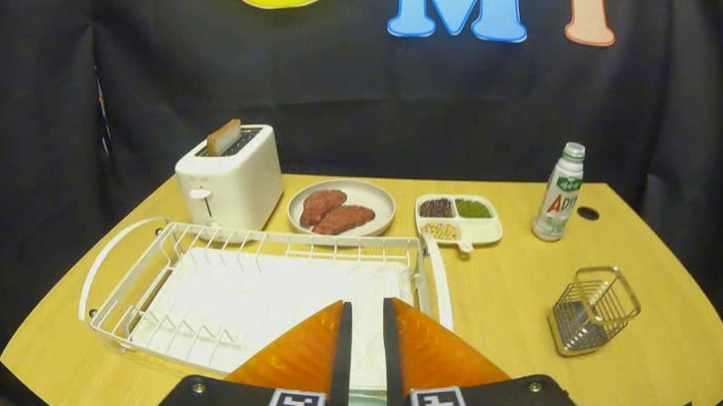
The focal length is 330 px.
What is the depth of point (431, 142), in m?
0.876
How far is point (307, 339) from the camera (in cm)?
10.5
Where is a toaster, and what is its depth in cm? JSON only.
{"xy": [229, 182], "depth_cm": 47.9}
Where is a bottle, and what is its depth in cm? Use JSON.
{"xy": [565, 179], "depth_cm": 48.7}
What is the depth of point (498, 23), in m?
0.746
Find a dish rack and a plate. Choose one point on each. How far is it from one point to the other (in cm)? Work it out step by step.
Dish rack: at (221, 286), depth ≈ 43.8 cm
Plate: at (366, 194), depth ≈ 68.9 cm
Offset in the image plane ≈ 25.6 cm
Depth offset = 68.9 − 43.8 = 25.1 cm
Total distance = √(offset in the image plane² + depth offset²) = √(25.6² + 25.1²) = 35.9 cm
